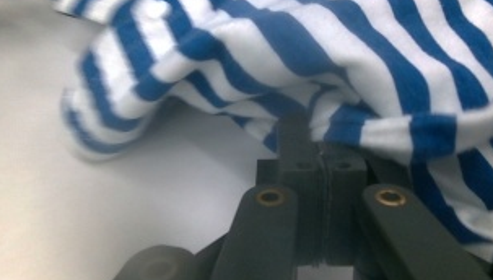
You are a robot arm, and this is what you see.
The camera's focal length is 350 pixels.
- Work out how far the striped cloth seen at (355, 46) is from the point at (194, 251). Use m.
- 0.083 m
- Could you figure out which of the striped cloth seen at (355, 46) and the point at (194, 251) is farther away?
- the point at (194, 251)
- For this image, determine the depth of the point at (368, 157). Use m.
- 0.080 m
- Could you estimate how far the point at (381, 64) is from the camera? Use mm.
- 76 mm
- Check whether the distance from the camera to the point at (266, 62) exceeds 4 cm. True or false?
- true
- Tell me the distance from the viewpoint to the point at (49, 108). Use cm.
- 16.1 cm
